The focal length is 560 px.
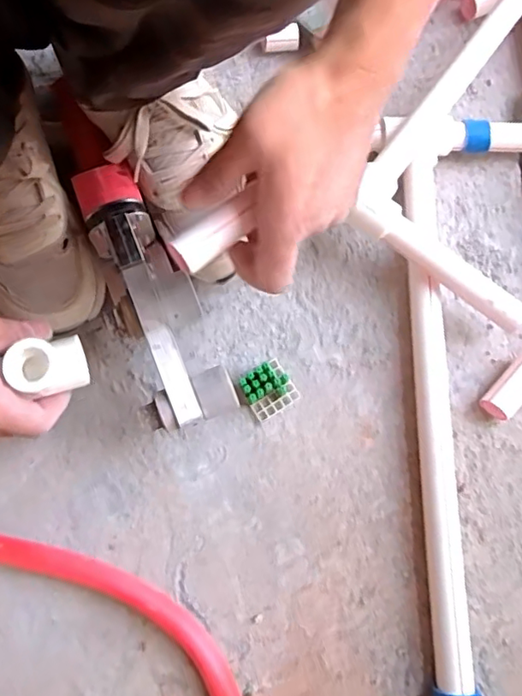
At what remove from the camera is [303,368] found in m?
0.495

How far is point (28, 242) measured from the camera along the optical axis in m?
0.437

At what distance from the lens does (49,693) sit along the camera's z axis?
0.428 m

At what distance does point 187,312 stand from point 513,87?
1.377 feet

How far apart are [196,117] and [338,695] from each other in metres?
0.450

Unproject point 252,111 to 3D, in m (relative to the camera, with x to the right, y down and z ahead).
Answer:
(-0.005, -0.128, 0.297)

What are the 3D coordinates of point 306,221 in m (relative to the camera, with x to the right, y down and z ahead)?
(0.027, -0.075, 0.331)

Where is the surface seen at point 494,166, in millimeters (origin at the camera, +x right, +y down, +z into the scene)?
(222, -174, 543)

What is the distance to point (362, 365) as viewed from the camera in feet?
1.639

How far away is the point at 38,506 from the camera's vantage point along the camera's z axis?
45.6 cm

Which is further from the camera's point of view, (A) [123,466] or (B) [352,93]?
(A) [123,466]

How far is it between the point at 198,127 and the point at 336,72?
158 mm

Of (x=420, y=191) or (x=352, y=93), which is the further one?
(x=420, y=191)

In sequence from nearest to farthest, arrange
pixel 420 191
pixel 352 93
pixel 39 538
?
pixel 352 93 → pixel 39 538 → pixel 420 191

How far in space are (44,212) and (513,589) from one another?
0.467 meters

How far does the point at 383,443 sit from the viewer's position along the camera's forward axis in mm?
484

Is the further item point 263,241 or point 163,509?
point 163,509

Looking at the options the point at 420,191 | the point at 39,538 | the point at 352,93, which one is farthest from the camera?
the point at 420,191

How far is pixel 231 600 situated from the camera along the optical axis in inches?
17.75

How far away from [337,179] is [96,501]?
0.316 meters

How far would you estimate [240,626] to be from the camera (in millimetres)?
446

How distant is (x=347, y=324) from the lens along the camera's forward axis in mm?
507

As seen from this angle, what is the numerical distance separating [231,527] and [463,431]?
209 mm
